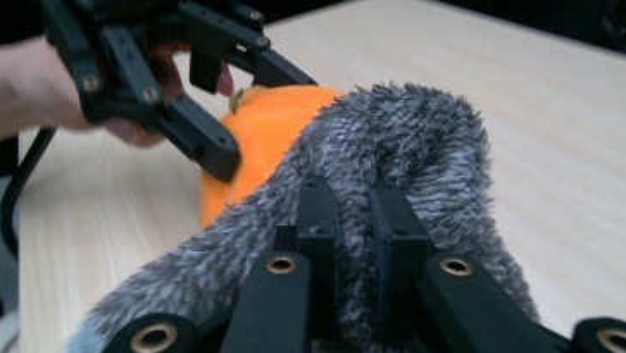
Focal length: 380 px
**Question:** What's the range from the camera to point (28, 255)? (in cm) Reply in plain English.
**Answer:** That's 26.9 cm.

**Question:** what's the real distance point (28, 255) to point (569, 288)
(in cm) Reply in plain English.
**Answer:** Just about 36.0 cm.

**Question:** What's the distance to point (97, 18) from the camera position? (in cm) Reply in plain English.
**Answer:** Its depth is about 17.0 cm.

